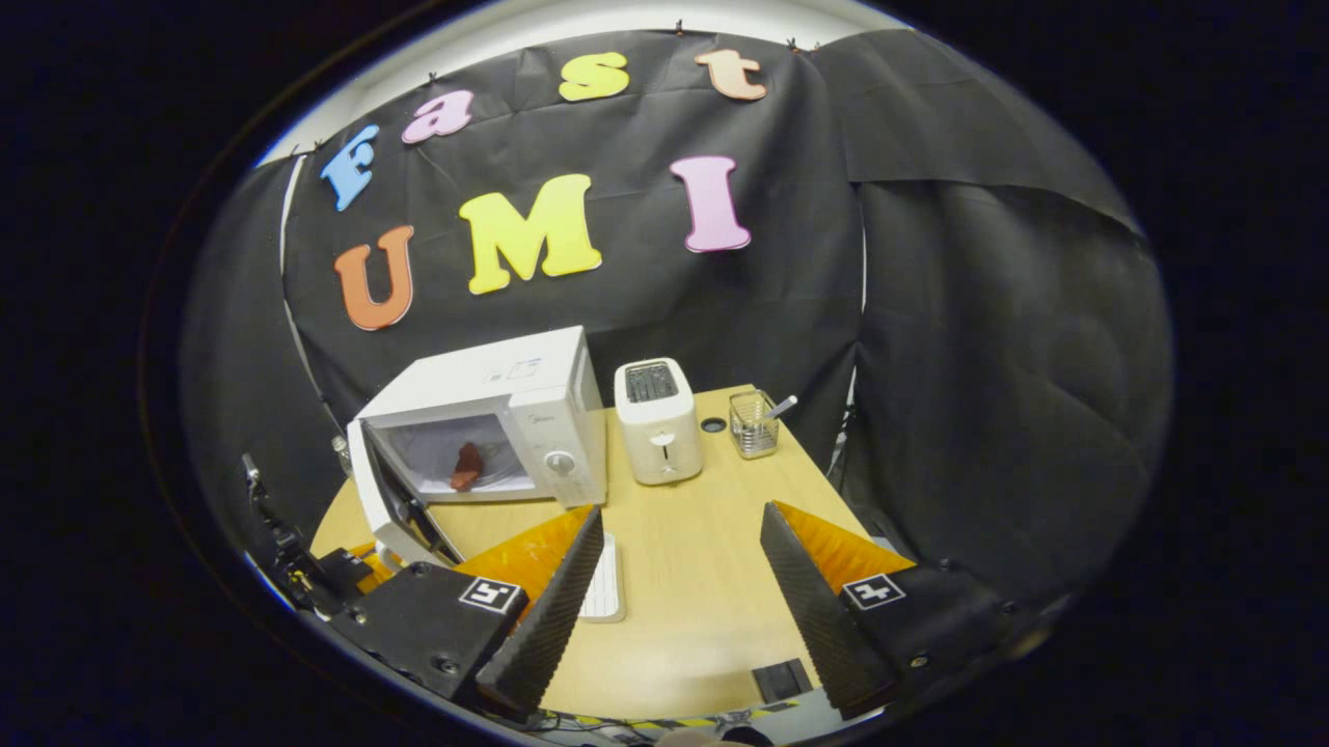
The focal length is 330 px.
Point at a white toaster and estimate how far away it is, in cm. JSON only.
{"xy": [652, 392], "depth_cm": 55.4}
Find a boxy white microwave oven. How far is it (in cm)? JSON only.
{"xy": [495, 400], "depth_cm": 41.6}
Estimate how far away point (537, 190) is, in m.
0.661
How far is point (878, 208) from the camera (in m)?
0.622
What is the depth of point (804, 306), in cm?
84.9
